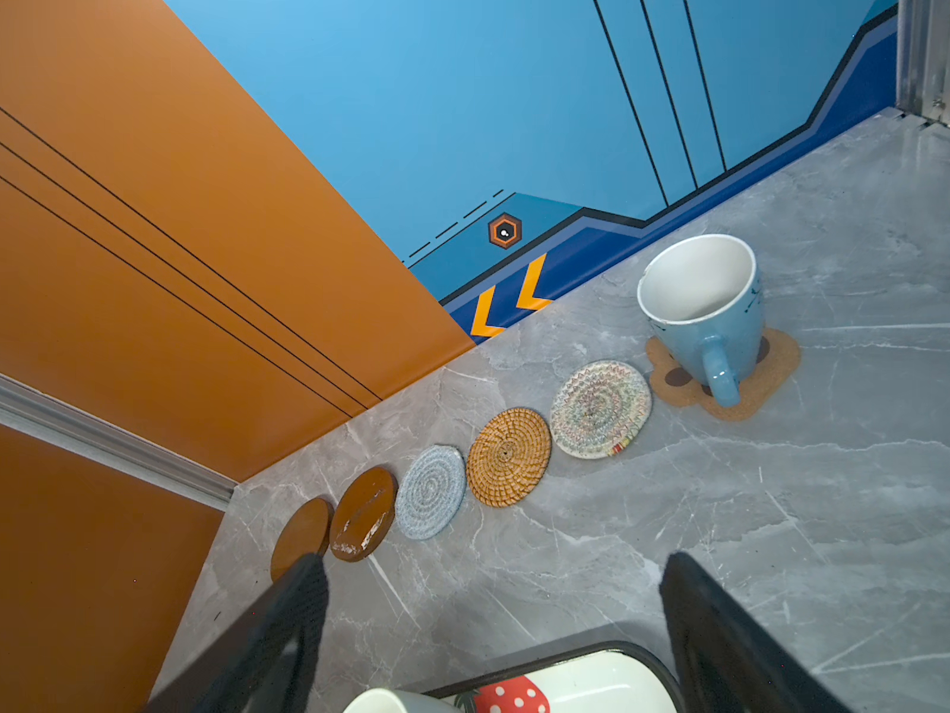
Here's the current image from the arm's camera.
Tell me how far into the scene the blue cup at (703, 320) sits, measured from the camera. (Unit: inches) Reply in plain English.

Looks like 10.7 inches.

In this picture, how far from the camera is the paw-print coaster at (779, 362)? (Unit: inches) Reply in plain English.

It's about 13.1 inches away.

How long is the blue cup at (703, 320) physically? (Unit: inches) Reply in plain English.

around 4.7 inches

